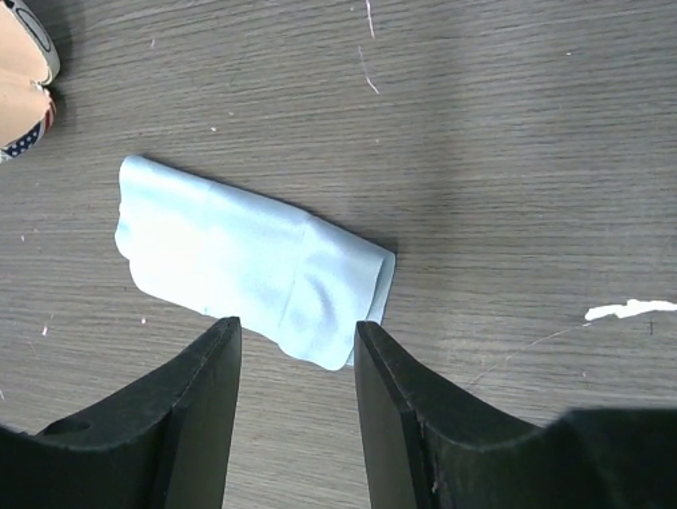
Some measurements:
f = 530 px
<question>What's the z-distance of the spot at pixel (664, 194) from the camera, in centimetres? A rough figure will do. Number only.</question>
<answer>19</answer>
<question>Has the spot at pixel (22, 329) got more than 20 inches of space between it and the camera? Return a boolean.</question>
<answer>False</answer>
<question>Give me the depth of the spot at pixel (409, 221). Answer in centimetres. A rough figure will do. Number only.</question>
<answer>22</answer>
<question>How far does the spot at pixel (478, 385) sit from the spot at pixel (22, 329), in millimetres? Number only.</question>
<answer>274</answer>
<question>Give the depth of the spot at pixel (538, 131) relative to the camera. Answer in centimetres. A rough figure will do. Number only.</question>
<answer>20</answer>
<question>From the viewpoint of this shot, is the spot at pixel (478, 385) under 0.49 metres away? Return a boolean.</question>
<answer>True</answer>
